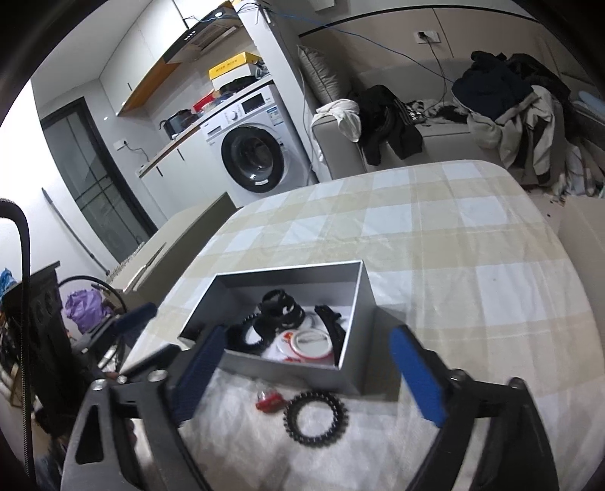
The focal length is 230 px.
1. I'd like the distance from the camera to the small red clip seen at x=269, y=400.
176 millimeters
2. How much distance separates the camera from the grey open box seen at x=295, y=374?
158 millimeters
3. Which is at a greater distance from the camera, the spot at pixel x=428, y=303 or the table seen at x=454, y=242?
The table seen at x=454, y=242
4. From the camera's point of view, which is nearer: the spot at pixel x=284, y=289 or the spot at pixel x=264, y=257?
The spot at pixel x=284, y=289
5. I need to know: is the spot at pixel x=244, y=83 nearer the camera than the spot at pixel x=382, y=343 is? Yes or no?
No
6. how far away is the spot at pixel x=389, y=157 from the camera in this shot
928 millimeters
7. What is the distance between the grey open box seen at x=295, y=374 and the small red clip seen at x=269, y=400, measured point to point?
49 millimeters
8. Depth of the spot at pixel x=172, y=182 from the viewer?
1764 millimeters
